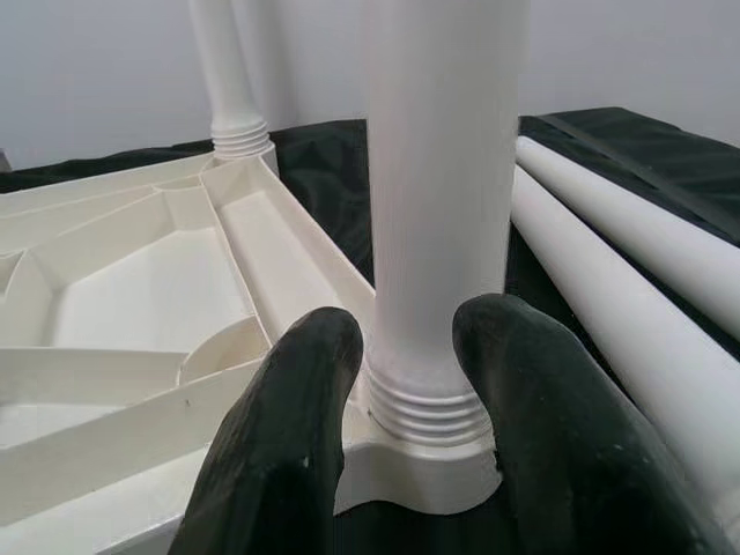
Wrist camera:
Q: Camera-to-point 345,278 range, in inches?
A: approx. 8.7 in
Q: Camera-to-point 569,201 range, in inches?
A: approx. 12.2 in
Q: Camera-to-point 485,322 range, in inches?
A: approx. 3.6 in
Q: Camera-to-point 553,126 range, in inches?
A: approx. 19.2 in
Q: Camera-to-point 272,88 range, in inches?
A: approx. 18.1 in
